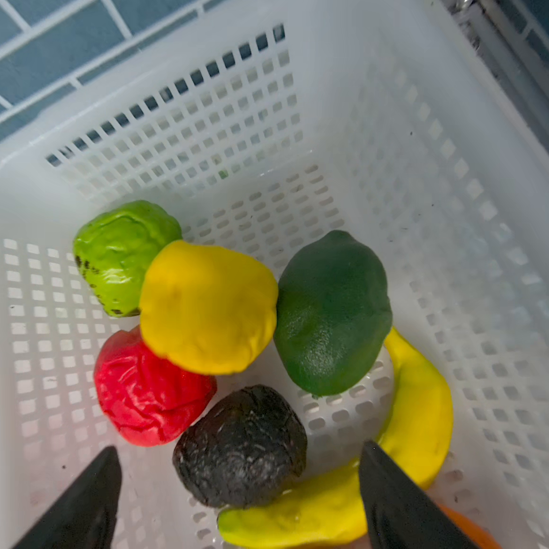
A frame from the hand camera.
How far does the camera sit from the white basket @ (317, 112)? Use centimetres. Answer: about 22.5 centimetres
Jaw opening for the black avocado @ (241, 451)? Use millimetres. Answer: about 67 millimetres
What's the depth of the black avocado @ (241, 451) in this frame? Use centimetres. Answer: about 16.4 centimetres
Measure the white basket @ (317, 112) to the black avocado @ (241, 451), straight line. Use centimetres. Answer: about 20.8 centimetres
